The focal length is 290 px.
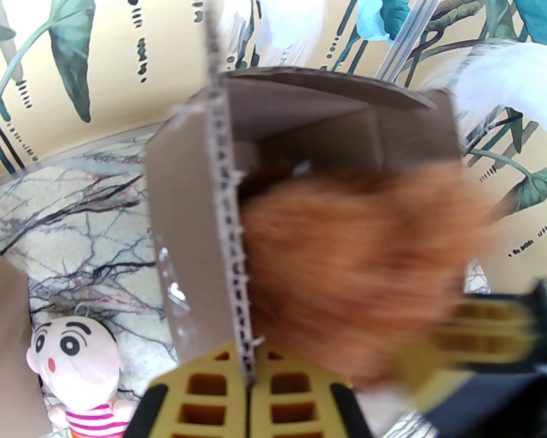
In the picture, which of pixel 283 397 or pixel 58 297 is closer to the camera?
pixel 283 397

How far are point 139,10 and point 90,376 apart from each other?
42.3cm

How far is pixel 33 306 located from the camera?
280 mm

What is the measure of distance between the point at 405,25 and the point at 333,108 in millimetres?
530

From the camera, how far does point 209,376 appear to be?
2.68 inches

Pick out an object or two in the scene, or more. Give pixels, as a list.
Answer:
- corrugated cardboard express box (196, 223)

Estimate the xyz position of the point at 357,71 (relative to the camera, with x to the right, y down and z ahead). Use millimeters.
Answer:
(257, -327, 576)

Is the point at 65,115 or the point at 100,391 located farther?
the point at 65,115

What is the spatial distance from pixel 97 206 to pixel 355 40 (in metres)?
0.571

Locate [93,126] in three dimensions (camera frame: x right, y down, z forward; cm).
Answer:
(-25.8, -14.0, 40.9)

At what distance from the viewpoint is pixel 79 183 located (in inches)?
14.93

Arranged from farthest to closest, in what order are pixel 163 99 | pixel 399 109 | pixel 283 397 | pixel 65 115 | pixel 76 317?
pixel 163 99, pixel 65 115, pixel 76 317, pixel 399 109, pixel 283 397

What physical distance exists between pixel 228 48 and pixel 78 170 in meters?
0.307

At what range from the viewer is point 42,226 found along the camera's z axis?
335 mm

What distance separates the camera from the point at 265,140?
11.26 inches

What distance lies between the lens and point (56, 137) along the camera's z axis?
380 millimetres

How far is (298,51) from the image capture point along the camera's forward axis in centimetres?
46.2

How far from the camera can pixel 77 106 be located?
1.178 feet
